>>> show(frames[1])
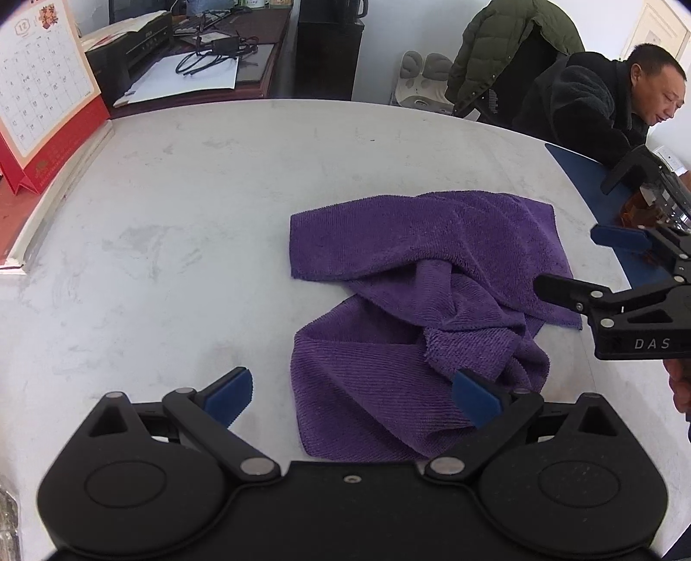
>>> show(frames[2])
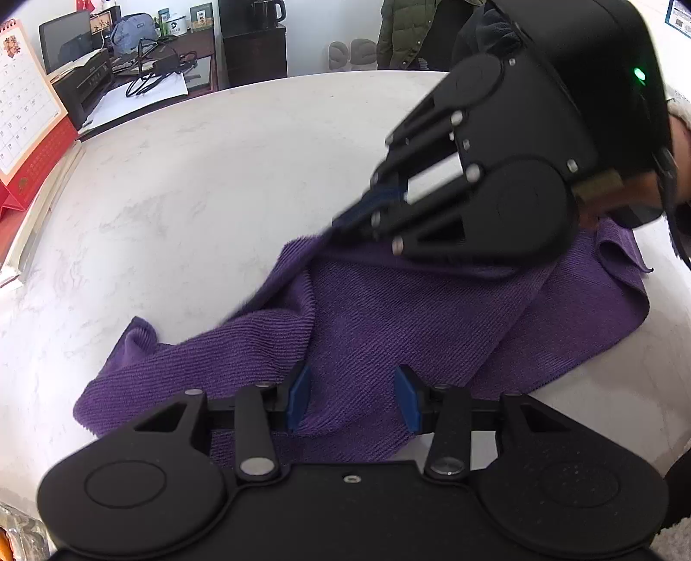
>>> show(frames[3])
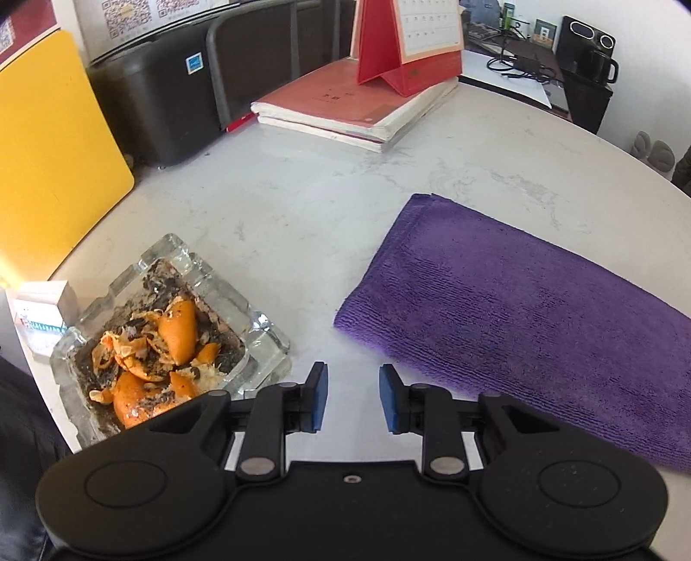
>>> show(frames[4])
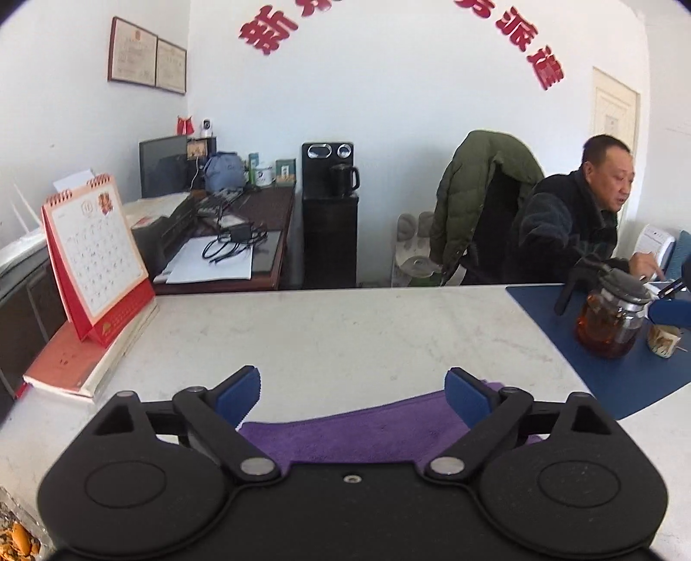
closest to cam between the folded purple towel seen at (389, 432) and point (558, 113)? The folded purple towel seen at (389, 432).
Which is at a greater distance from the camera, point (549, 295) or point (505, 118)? Point (505, 118).
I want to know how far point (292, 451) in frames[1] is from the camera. 7.2 in.
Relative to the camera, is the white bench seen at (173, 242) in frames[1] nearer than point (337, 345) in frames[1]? No.
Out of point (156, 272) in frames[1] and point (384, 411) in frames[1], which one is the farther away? Point (156, 272) in frames[1].
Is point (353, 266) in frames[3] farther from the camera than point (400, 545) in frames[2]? Yes.
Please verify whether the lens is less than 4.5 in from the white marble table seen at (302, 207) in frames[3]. No.
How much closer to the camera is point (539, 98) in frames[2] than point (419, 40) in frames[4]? 54.5 in.
